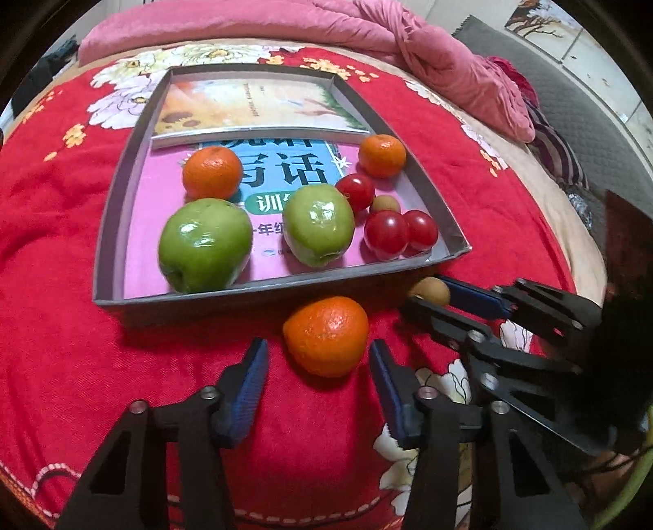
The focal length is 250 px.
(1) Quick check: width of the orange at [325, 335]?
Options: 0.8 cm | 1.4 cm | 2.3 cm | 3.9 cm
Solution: 3.9 cm
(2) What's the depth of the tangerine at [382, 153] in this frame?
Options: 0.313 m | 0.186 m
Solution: 0.186 m
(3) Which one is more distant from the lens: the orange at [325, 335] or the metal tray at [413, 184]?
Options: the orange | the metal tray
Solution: the metal tray
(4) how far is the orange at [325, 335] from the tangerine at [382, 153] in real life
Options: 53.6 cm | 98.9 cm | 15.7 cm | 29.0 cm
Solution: 15.7 cm
